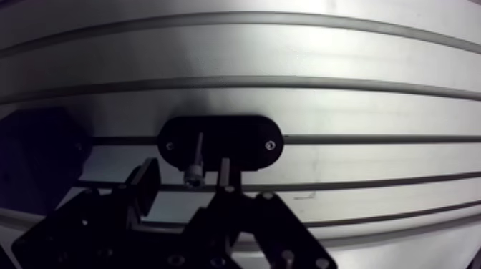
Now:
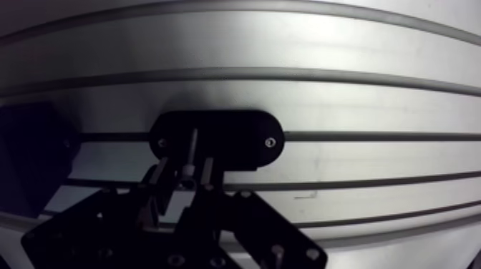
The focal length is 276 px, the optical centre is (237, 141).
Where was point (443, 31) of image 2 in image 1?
[435, 37]
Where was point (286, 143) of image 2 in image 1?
[285, 146]
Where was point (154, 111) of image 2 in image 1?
[162, 117]
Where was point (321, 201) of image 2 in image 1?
[319, 201]
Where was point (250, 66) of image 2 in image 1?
[250, 74]
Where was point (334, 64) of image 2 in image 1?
[329, 71]
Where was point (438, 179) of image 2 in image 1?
[434, 180]
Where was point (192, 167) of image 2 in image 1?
[200, 168]
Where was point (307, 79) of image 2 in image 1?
[304, 86]
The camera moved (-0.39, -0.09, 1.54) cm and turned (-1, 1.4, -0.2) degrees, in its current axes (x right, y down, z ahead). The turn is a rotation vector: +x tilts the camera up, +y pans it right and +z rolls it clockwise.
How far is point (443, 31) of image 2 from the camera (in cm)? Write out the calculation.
Match in image 1: (435, 37)
Lens distortion: too large to triangulate
Depth by eye ≈ 17.2 cm
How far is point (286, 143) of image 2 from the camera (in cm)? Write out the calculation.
Match in image 1: (285, 146)
Lens distortion: small
Corrected for the turn = (285, 146) rotated by (1, -1.4, 0.2) degrees = (278, 141)
Parallax in x = 278 - 286 = -8 px, too small to triangulate
Depth by eye ≈ 21.8 cm
